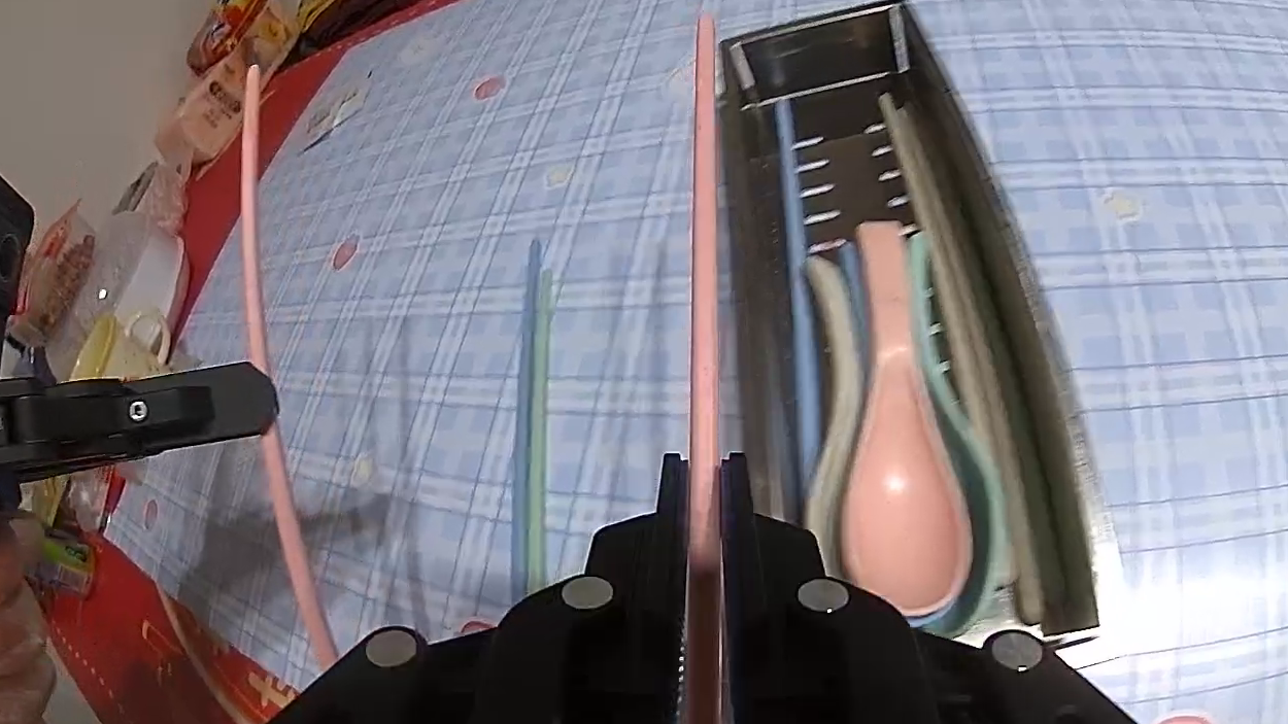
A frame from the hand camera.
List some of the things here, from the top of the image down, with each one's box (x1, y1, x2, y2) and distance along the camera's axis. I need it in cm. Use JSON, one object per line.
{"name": "metal cutlery tray", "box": [719, 1, 1114, 637], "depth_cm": 29.1}
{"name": "blue chopstick", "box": [774, 99, 822, 503], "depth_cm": 22.1}
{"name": "pink spoon", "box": [840, 222, 973, 618], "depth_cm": 17.1}
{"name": "teal spoon", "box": [908, 233, 1007, 637], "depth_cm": 17.3}

